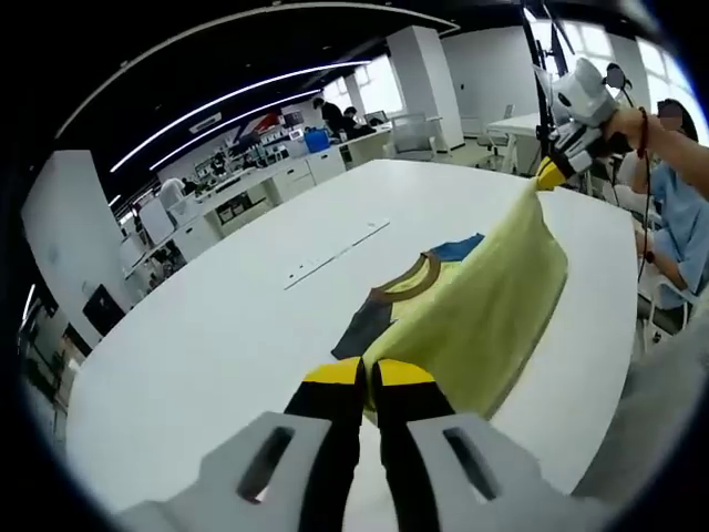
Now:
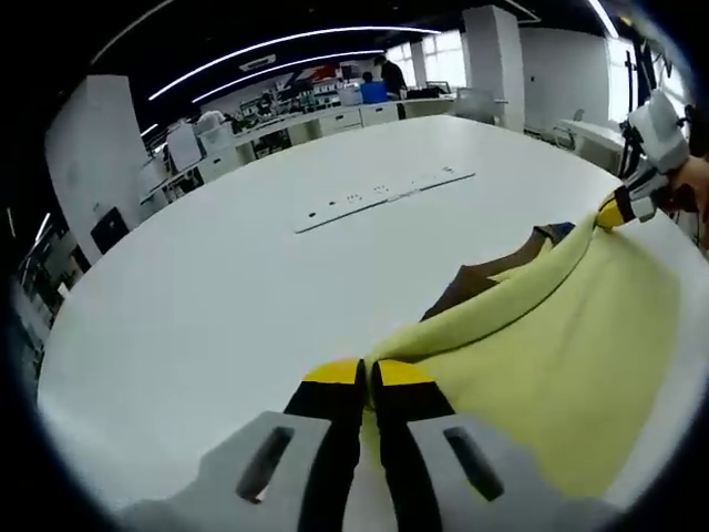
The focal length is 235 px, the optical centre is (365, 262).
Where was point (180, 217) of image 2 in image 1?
[185, 289]
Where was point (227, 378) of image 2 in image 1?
[269, 369]
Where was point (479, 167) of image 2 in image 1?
[393, 216]
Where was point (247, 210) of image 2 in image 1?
[245, 278]
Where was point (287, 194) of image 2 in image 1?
[270, 263]
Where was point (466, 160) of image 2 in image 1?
[385, 211]
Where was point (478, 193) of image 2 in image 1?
[389, 239]
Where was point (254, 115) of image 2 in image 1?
[209, 176]
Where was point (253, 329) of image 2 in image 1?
[276, 343]
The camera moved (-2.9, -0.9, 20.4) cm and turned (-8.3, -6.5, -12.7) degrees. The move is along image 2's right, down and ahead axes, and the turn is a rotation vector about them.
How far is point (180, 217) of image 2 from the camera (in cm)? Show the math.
In image 1: (185, 289)
Lens distortion: too large to triangulate
Estimated depth ≈ 48.3 cm
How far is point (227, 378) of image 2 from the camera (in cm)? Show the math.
In image 1: (269, 369)
Lens distortion: too large to triangulate
Estimated depth ≈ 15.0 cm
